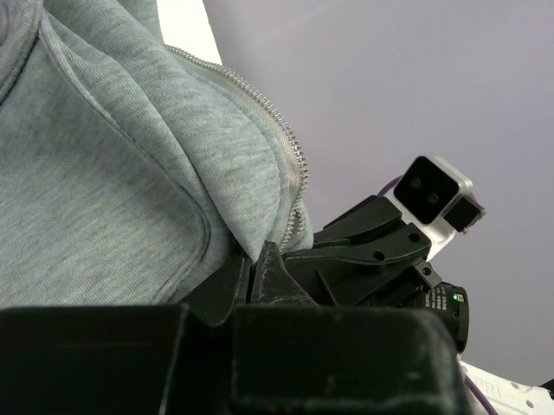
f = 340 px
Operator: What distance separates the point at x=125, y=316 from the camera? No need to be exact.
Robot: About 3 centimeters
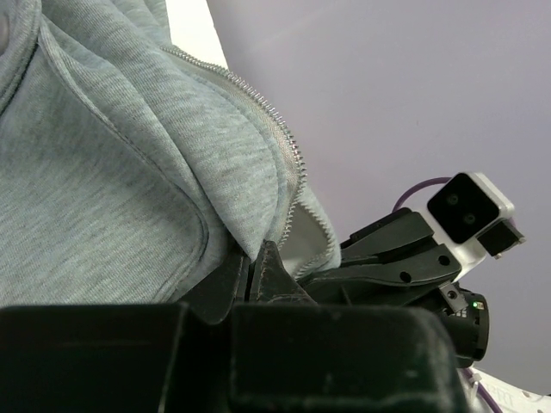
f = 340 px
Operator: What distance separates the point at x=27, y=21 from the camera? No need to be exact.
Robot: About 13 centimeters
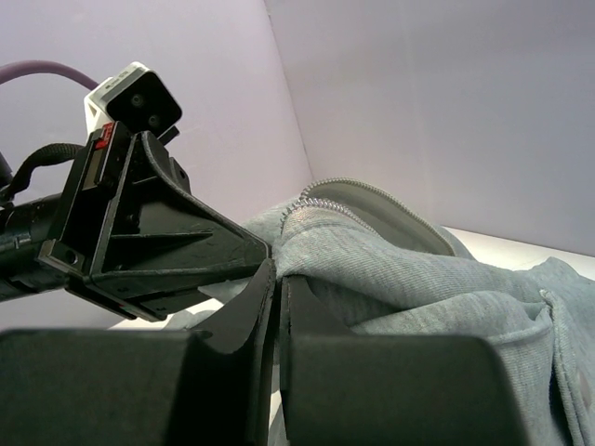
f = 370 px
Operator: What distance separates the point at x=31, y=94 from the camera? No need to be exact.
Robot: About 63 centimeters
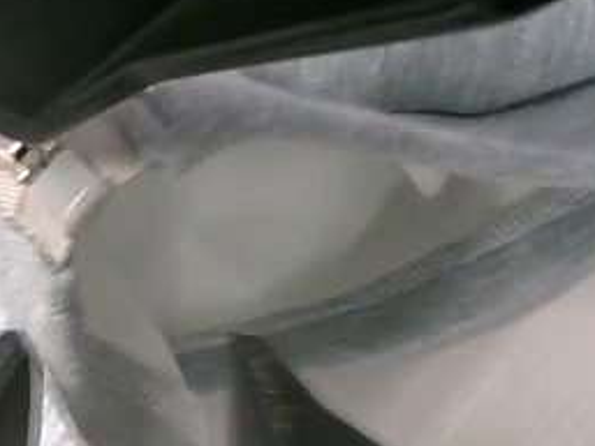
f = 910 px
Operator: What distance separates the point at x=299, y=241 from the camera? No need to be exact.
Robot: About 29 centimeters
